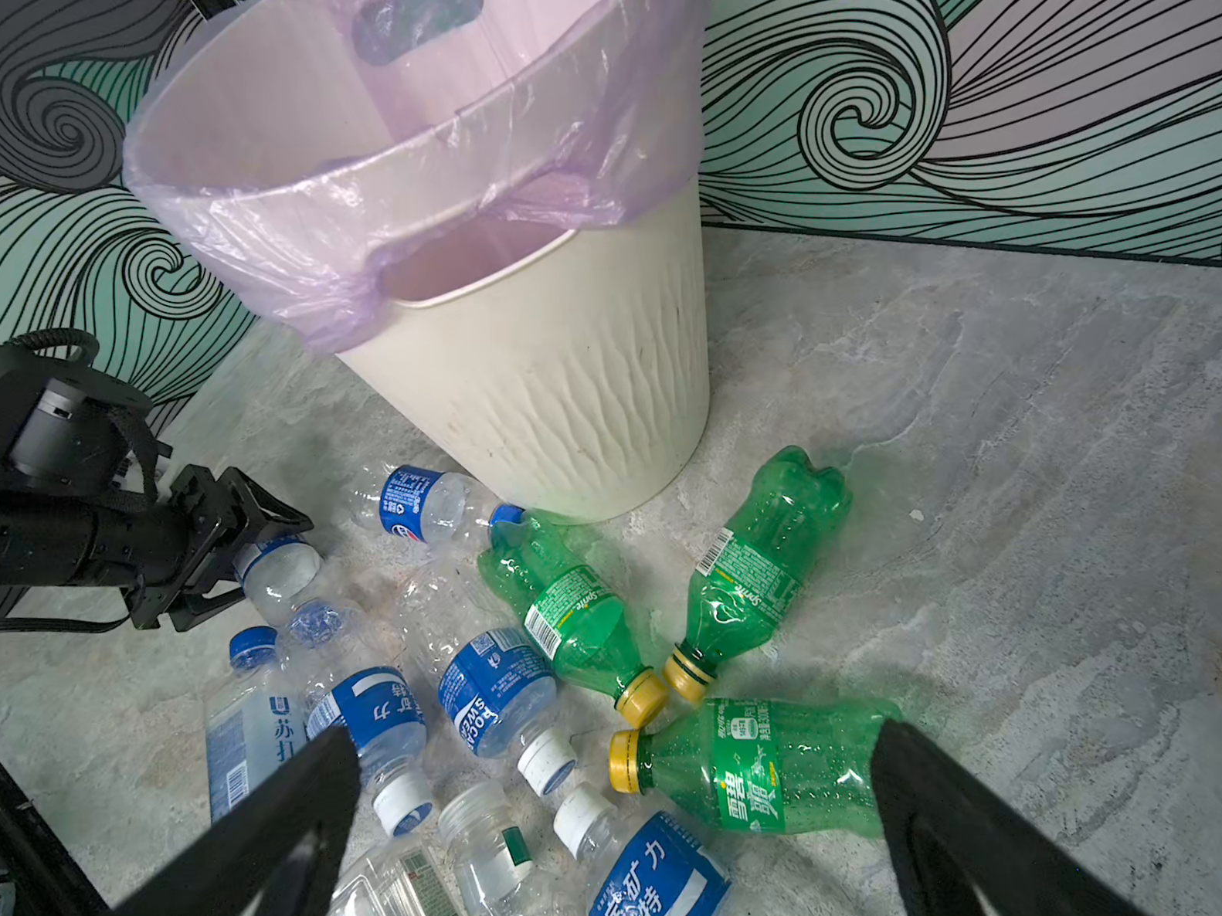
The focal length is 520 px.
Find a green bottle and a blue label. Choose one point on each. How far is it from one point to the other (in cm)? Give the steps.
Green bottle: at (753, 568), depth ≈ 31.2 cm
Blue label: at (500, 661), depth ≈ 32.5 cm
Offset in the image plane ≈ 16.4 cm
Depth offset = 32.5 − 31.2 = 1.3 cm
Distance = √(offset in the image plane² + depth offset²) = √(16.4² + 1.3²) = 16.5 cm
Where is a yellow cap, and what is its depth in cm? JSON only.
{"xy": [624, 741], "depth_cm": 30.0}
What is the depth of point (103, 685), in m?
0.472
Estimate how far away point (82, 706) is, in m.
0.467
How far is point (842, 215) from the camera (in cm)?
51.4
